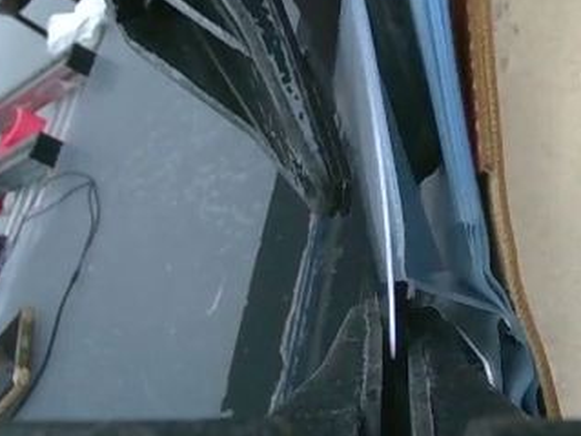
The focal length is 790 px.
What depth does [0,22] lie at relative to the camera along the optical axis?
9.423ft

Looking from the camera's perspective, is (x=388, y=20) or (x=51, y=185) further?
(x=51, y=185)

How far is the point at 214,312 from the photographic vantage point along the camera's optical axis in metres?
0.476

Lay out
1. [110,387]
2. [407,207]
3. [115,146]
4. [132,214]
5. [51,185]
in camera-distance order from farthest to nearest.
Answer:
[51,185], [115,146], [132,214], [110,387], [407,207]

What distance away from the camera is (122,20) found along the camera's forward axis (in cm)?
19.6

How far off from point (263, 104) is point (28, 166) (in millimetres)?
718

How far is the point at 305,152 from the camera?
16.3cm

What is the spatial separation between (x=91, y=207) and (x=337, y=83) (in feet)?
1.877

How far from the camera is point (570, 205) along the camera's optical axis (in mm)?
306

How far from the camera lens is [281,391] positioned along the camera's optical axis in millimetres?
399

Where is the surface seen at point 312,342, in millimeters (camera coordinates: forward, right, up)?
(396, 12, -60)

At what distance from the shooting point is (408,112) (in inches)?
5.71

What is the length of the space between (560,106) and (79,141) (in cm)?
56.8

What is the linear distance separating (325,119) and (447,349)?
6.3cm

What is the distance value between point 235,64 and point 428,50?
50 millimetres

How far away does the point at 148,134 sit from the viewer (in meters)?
0.670

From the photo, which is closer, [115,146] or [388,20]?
[388,20]

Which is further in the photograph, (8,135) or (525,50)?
(8,135)

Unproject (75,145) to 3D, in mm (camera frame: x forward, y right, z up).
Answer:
(809, -206, 73)

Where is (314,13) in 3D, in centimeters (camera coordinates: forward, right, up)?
(16.1, 0.5, 4.2)

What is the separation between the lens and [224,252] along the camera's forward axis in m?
0.495

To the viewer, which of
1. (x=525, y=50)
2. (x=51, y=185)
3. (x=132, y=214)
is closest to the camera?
(x=525, y=50)

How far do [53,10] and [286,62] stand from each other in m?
2.757
